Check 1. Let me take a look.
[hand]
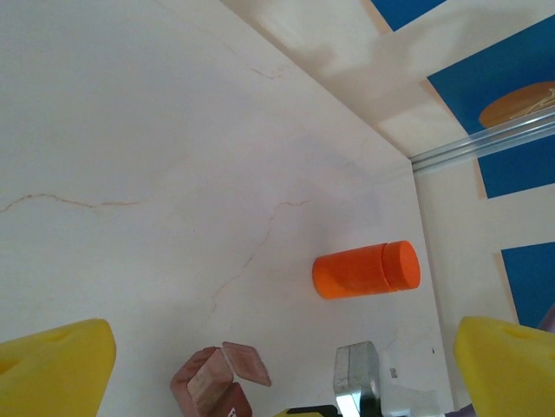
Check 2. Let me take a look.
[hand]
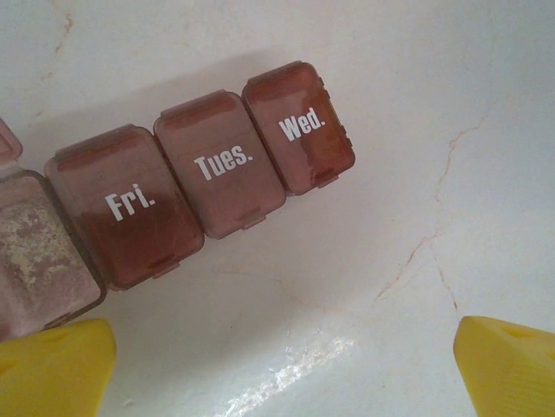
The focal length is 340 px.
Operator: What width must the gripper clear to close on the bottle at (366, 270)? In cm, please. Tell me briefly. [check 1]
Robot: A gripper closing on the bottle at (366, 270) needs an opening of about 5.0 centimetres.
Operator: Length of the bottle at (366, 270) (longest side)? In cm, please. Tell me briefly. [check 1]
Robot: The maximum extent of the bottle at (366, 270) is roughly 11.8 centimetres.
